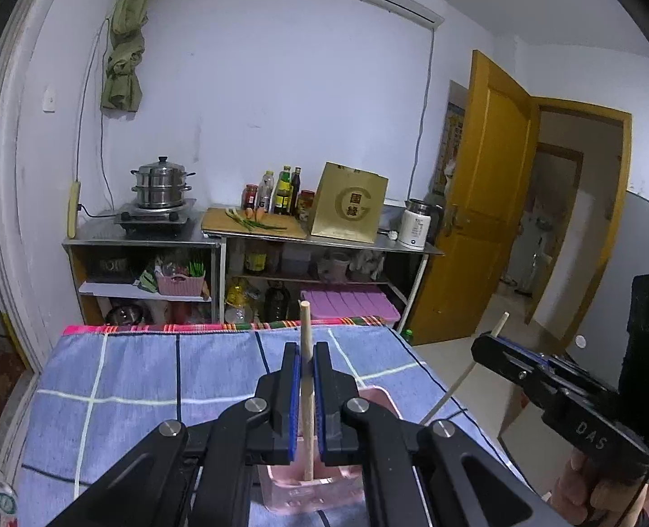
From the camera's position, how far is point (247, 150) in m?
1.38

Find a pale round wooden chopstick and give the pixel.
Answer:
(307, 396)

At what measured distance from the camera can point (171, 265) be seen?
3.501 ft

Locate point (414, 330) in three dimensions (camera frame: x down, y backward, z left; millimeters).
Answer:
(432, -1707, -594)

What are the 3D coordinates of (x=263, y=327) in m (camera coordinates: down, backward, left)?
(0.138, -0.575, 0.130)

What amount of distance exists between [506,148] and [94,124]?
229.5 cm

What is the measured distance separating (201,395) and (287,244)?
1175 mm

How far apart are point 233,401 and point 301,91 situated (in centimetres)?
150.2

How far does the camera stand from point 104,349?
1.253 feet

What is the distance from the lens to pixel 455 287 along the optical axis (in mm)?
1687

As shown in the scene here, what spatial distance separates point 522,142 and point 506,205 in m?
0.47

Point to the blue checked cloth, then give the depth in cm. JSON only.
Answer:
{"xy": [140, 369], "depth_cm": 38.1}

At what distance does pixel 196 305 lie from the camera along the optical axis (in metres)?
1.22

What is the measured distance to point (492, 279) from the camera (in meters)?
1.85

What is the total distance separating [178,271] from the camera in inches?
41.99

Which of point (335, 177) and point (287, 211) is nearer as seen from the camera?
point (335, 177)

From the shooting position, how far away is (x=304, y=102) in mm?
1354

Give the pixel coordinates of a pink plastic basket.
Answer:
(384, 399)

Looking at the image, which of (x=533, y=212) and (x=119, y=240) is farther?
(x=533, y=212)

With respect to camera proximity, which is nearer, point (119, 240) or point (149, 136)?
point (119, 240)
